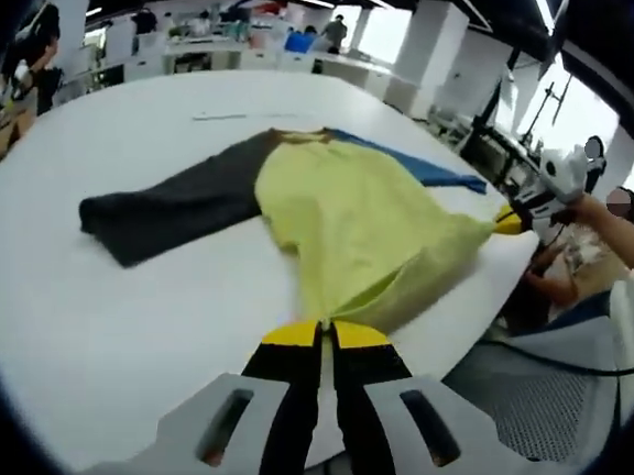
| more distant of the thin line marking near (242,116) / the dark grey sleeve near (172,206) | the thin line marking |
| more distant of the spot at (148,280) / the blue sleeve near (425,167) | the blue sleeve near (425,167) |
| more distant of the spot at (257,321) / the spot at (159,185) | the spot at (159,185) |
